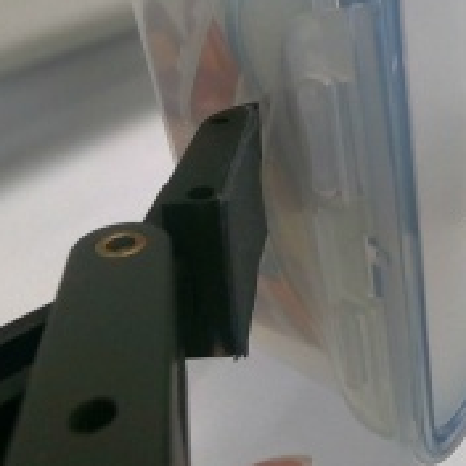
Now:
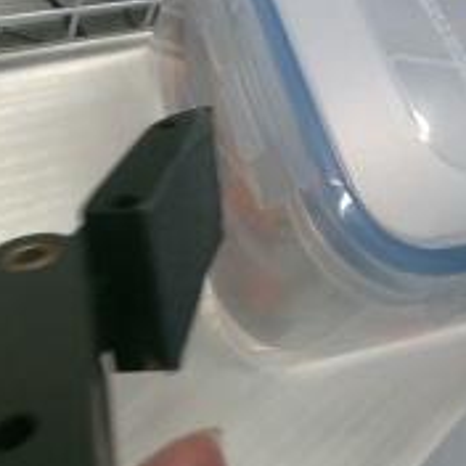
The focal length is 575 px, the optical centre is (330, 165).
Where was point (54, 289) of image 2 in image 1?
on the gripper
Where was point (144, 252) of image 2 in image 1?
on the gripper
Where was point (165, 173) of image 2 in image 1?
on the gripper
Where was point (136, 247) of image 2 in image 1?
on the gripper
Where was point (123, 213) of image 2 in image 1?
on the gripper
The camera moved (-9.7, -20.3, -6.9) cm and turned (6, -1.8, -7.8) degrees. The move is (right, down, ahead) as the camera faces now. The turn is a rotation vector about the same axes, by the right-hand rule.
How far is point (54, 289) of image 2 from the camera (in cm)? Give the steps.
Match in image 1: it moves with the camera, so can't triangulate
Depth by eye ≈ 6.6 cm
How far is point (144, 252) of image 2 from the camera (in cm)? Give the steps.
Match in image 1: it moves with the camera, so can't triangulate
Depth by eye ≈ 7.6 cm
